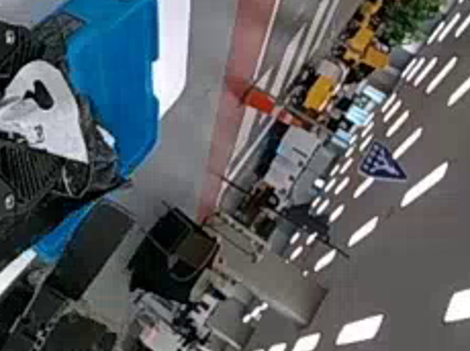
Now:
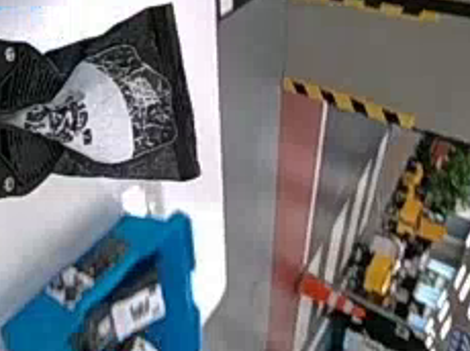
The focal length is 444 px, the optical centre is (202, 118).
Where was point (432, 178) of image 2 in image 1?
[388, 10]
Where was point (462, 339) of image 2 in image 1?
[379, 151]
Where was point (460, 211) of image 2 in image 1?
[406, 44]
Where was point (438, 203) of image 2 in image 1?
[388, 34]
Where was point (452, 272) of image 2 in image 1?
[383, 98]
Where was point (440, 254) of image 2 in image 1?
[377, 81]
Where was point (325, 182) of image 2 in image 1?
[286, 5]
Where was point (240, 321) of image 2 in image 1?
[189, 125]
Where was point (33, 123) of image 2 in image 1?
moved
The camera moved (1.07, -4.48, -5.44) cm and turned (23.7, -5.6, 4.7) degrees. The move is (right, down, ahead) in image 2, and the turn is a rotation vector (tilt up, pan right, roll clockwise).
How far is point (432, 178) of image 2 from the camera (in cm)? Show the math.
Same point in image 1: (388, 10)
Lens distortion: small
With the camera's turn undone = (388, 10) rotated by (-23.7, 5.6, -4.7) degrees = (435, 179)
Parallax in x = 435 − 432 = 3 px, too small to triangulate
Depth by eye ≈ 995.5 cm
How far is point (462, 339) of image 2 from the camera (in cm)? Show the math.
Same point in image 1: (379, 151)
Lens distortion: small
With the camera's turn undone = (379, 151) rotated by (-23.7, 5.6, -4.7) degrees = (469, 340)
Parallax in x = 469 − 462 = 7 px, too small to triangulate
Depth by eye ≈ 408.8 cm
